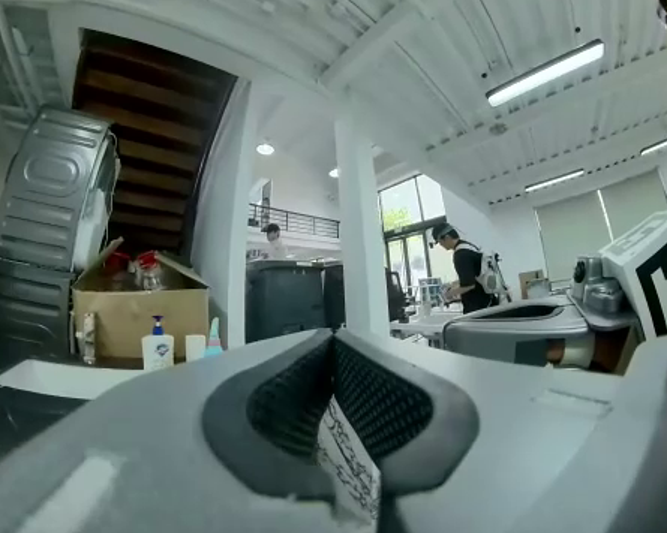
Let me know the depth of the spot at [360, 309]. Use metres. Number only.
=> 1.60
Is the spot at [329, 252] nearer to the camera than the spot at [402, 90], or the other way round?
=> spot at [402, 90]
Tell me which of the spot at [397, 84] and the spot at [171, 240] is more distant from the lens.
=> spot at [171, 240]
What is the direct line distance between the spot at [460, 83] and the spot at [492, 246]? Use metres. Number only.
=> 4.96
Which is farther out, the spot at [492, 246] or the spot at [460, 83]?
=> spot at [492, 246]
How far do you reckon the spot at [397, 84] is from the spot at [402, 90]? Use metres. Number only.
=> 0.10
